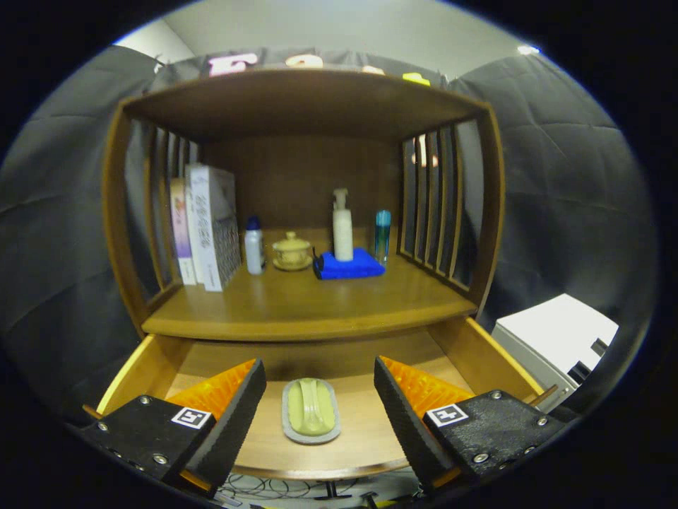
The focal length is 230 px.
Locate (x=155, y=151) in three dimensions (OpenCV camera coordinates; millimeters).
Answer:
(-295, -203, 252)

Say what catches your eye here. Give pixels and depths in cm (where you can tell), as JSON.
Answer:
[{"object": "back stand upright books", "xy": [208, 226], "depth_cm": 32.8}, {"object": "folded blue cloth", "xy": [350, 266], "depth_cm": 46.2}, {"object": "counter", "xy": [296, 307], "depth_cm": 33.3}, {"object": "saucer", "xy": [292, 268], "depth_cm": 47.4}, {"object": "white box", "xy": [558, 332]}, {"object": "blue cap", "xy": [253, 223], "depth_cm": 42.5}]

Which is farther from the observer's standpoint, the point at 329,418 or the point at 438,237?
the point at 438,237

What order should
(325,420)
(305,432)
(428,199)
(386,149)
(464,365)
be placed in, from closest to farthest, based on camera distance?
(305,432), (325,420), (464,365), (428,199), (386,149)

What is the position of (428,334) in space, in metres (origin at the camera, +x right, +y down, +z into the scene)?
(0.182, 0.180, 0.413)

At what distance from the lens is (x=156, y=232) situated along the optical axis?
0.293 metres

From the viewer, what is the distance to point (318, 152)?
1.668 feet

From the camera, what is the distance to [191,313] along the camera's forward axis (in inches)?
11.33

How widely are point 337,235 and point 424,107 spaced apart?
350 millimetres

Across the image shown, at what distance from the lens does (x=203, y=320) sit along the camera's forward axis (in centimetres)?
27.6

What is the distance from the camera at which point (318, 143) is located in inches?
19.73

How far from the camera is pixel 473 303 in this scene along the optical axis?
328mm

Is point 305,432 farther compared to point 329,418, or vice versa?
point 329,418

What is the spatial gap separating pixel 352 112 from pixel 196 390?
457 mm

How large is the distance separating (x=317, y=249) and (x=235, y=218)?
219 millimetres

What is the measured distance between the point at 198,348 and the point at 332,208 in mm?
466

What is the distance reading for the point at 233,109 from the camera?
0.272 metres

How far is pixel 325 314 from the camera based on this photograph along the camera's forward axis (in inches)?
12.50
